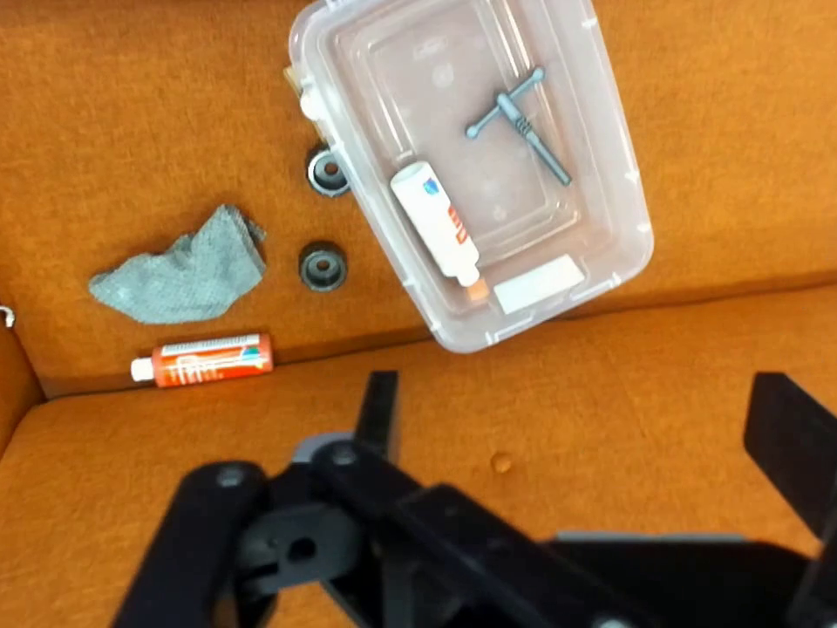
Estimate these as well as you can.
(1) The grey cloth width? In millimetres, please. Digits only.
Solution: 102
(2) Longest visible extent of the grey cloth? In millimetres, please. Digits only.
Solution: 193
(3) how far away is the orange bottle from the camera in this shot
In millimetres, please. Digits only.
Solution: 834
